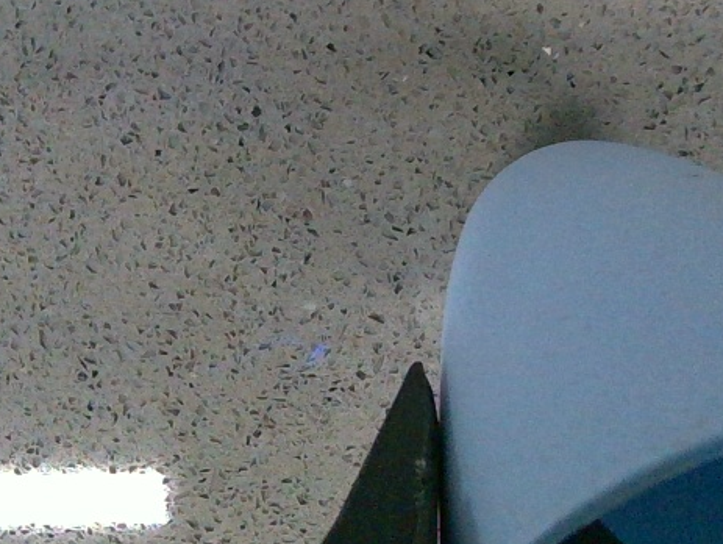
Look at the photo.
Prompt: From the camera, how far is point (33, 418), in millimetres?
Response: Roughly 178 millimetres from the viewpoint.

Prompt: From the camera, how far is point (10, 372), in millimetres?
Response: Roughly 177 millimetres from the viewpoint.

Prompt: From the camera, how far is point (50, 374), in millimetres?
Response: Roughly 176 millimetres from the viewpoint.

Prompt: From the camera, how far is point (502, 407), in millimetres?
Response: Roughly 71 millimetres from the viewpoint.

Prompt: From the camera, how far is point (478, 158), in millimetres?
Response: Roughly 166 millimetres from the viewpoint.

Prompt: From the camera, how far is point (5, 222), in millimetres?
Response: Roughly 171 millimetres from the viewpoint.

